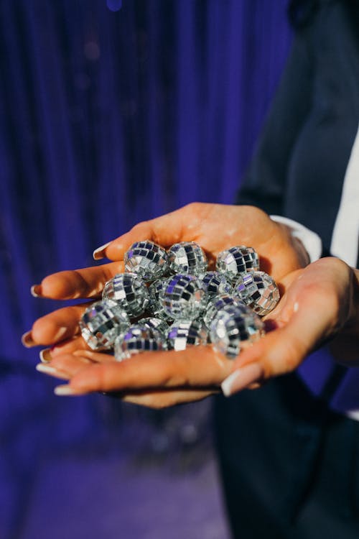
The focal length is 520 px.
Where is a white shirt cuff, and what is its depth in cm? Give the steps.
Position in the image: (303, 236)
Edge pixels: (271, 215), (321, 254)
Size in the image = √((321 - 271)² + (254 - 215)²) = 63 px
Physical size ≈ 4.6 cm
Distance from the camera = focal length × physical size / size in the image = 520 × 4.6 / 63 = 38.0 cm
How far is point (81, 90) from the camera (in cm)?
51.0
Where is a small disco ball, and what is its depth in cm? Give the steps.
Position in the image: (235, 329)
Edge pixels: (213, 346), (255, 313)
Size in the image = √((255 - 213)² + (346 - 313)²) = 53 px
Physical size ≈ 3.1 cm
Distance from the camera = focal length × physical size / size in the image = 520 × 3.1 / 53 = 30.4 cm
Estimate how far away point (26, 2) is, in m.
0.45
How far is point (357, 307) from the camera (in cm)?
30.9
